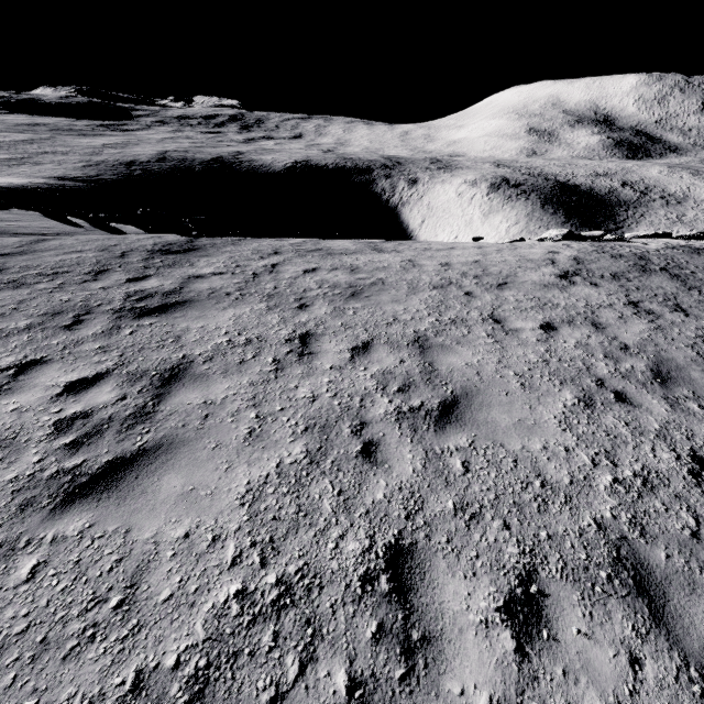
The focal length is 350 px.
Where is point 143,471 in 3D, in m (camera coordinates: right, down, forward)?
(-2.23, 1.28, 3.77)

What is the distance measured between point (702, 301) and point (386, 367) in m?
9.31

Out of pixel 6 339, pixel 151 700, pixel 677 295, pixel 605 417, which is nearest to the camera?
pixel 151 700

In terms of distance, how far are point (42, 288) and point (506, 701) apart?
9910 mm

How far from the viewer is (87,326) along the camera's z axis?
6281 mm

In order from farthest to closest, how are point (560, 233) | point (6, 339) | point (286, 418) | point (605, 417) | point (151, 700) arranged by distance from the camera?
1. point (560, 233)
2. point (6, 339)
3. point (605, 417)
4. point (286, 418)
5. point (151, 700)

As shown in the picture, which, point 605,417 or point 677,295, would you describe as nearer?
point 605,417

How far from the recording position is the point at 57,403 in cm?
457

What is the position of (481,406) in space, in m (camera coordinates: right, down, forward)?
(1.84, 0.77, 5.01)

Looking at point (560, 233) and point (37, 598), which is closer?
point (37, 598)

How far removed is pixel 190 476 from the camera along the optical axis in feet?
12.3

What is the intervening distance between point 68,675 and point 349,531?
2.16 metres

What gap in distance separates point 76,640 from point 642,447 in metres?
6.09

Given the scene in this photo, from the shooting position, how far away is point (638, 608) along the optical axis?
291cm

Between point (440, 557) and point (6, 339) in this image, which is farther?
point (6, 339)

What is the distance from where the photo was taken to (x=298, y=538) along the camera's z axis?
3.25 m

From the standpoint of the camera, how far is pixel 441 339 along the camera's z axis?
663 centimetres

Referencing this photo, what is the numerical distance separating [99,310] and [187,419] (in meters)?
4.01

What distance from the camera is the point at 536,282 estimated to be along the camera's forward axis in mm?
9719

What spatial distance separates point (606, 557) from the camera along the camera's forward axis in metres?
3.26

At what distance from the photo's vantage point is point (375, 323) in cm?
701

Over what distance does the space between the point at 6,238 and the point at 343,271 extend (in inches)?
420

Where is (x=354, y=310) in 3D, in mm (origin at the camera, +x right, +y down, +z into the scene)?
(58, -875, 7469)
